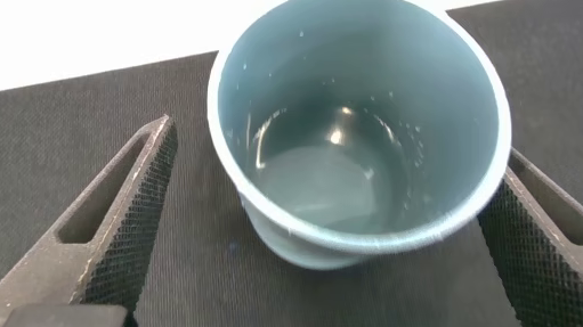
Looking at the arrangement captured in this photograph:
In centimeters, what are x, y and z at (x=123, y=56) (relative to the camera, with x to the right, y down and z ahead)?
(-9.4, -6.0, 20.1)

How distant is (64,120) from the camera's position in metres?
0.188

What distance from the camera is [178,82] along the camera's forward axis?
0.198 meters

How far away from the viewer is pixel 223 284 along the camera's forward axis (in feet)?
0.533

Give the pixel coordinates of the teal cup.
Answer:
(362, 116)

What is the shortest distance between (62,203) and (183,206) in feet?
0.193

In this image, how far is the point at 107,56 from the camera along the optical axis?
0.200 metres

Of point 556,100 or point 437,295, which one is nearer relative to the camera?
point 437,295

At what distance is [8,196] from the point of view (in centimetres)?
17.4

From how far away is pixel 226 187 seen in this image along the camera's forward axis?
0.583ft

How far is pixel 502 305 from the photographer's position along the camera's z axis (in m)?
0.164

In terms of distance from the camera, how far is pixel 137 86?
0.645 ft

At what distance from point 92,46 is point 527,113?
0.241m

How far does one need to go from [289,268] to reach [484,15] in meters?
0.186

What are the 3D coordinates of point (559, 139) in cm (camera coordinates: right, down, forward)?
(14.0, -1.3, 19.5)

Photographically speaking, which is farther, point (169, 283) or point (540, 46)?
point (540, 46)

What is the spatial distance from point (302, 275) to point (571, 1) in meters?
0.228
